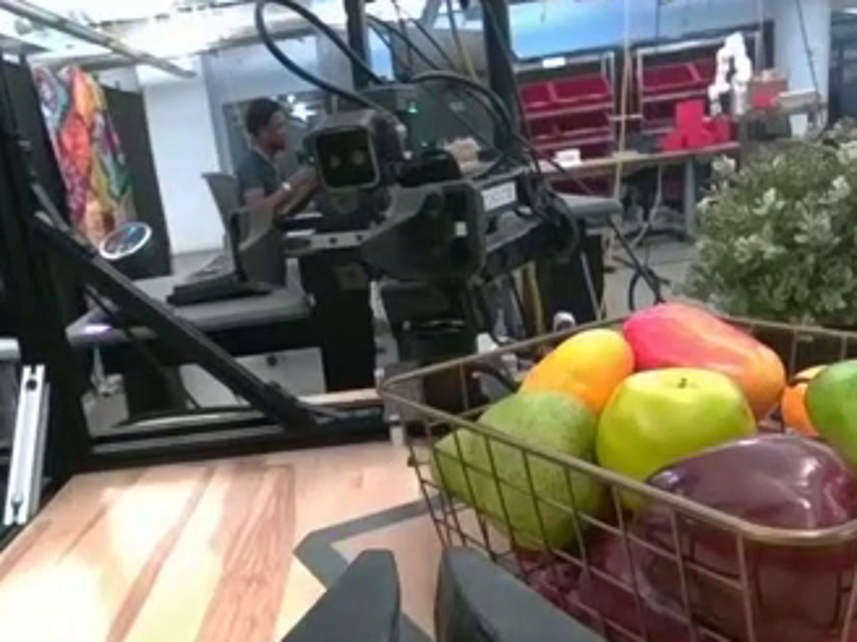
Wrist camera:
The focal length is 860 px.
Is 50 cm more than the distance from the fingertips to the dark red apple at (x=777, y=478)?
yes
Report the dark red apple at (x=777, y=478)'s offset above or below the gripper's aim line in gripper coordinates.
down by 6.0 cm
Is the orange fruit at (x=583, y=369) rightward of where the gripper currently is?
yes
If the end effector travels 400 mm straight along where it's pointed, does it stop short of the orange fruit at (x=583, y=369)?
no
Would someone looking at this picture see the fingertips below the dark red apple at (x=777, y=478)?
yes
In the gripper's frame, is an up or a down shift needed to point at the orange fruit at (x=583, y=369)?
down
